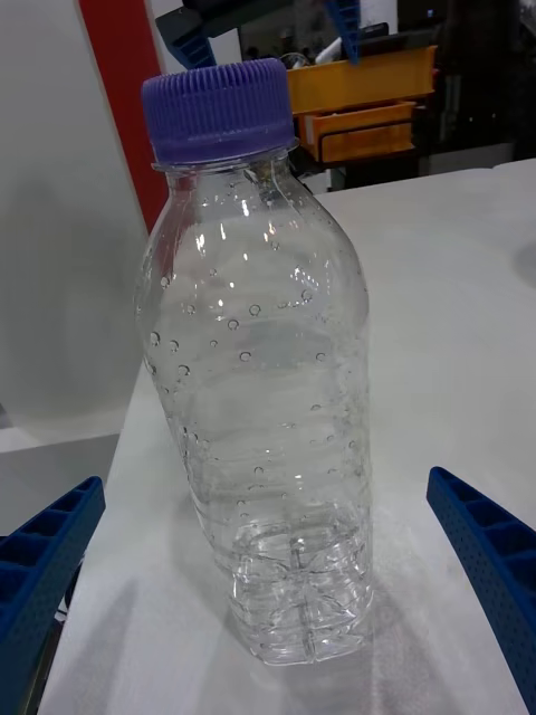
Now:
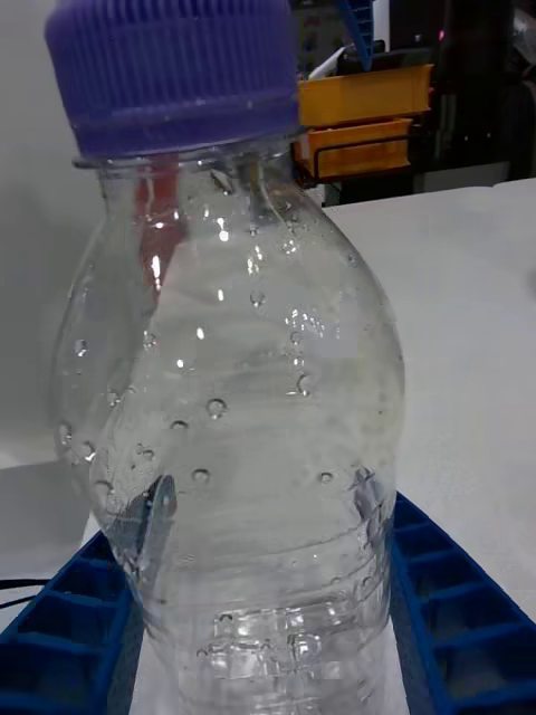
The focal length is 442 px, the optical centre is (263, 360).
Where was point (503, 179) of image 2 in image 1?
[505, 160]
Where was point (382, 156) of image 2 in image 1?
[386, 140]
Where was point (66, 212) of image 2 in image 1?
[80, 202]
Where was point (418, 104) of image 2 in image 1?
[422, 86]
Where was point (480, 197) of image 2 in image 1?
[480, 178]
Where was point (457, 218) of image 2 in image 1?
[456, 200]
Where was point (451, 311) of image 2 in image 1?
[443, 287]
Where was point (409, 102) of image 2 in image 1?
[413, 84]
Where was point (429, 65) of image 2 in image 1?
[433, 46]
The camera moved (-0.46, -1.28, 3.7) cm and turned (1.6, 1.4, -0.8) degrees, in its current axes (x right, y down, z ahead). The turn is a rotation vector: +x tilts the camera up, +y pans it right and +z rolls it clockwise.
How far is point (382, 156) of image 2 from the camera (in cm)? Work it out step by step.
Match in image 1: (386, 140)
Lens distortion: small
Without the rotation = (386, 140) rotated by (-1.6, -1.4, 0.8) degrees = (376, 158)
Disparity in x = 376 - 382 = -6 px, too small to triangulate
Depth by eye ≈ 117.9 cm
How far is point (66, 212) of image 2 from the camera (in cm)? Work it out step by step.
Match in image 1: (80, 202)
Lens distortion: small
Without the rotation = (80, 202) rotated by (-1.6, -1.4, 0.8) degrees = (71, 212)
Disparity in x = 71 - 66 = 5 px, too small to triangulate
Depth by eye ≈ 86.4 cm
